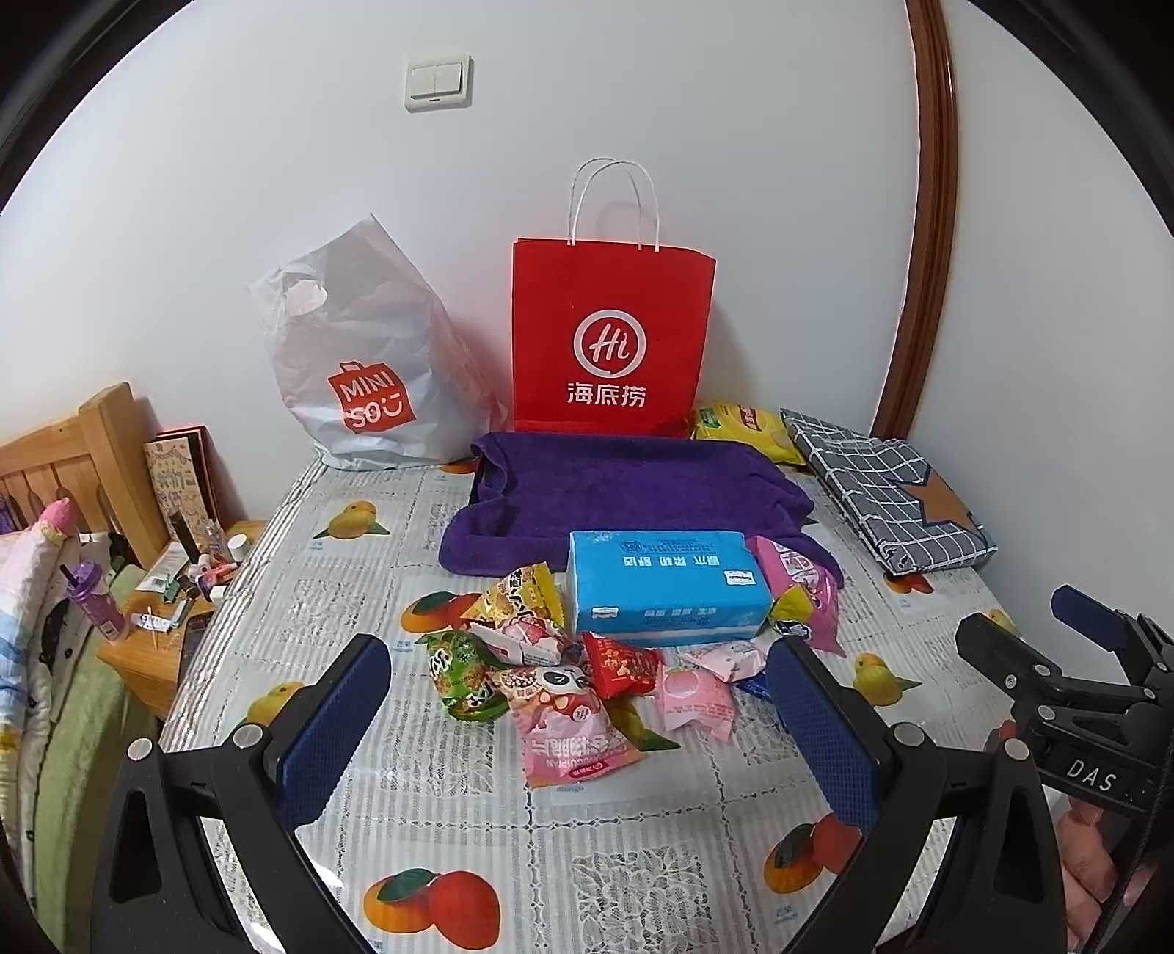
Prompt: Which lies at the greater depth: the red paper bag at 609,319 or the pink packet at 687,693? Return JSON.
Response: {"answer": "red paper bag"}

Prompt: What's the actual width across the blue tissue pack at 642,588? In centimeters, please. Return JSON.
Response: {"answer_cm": 9.3}

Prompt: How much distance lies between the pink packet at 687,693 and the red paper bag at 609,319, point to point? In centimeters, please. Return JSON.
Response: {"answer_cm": 39.6}

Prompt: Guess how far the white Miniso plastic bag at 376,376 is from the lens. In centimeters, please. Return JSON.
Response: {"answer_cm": 45.3}

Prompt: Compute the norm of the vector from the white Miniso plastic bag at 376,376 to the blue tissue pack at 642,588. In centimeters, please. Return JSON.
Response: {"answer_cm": 36.6}

